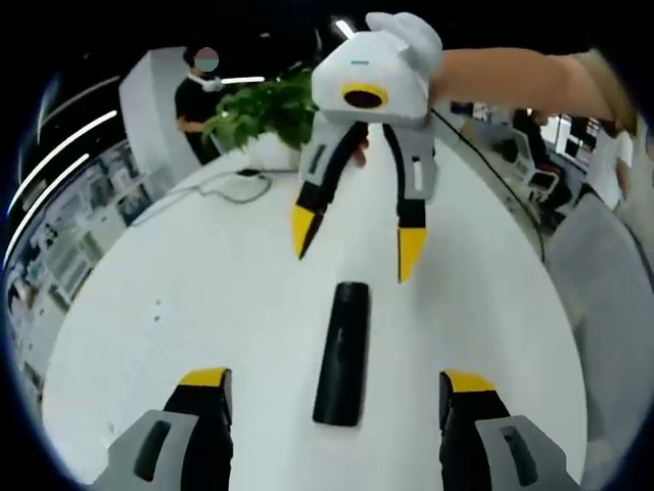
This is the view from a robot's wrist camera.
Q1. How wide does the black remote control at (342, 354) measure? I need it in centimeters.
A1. 4.1 cm or so.

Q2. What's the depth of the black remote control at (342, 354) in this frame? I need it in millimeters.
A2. The black remote control at (342, 354) sits about 186 mm away.

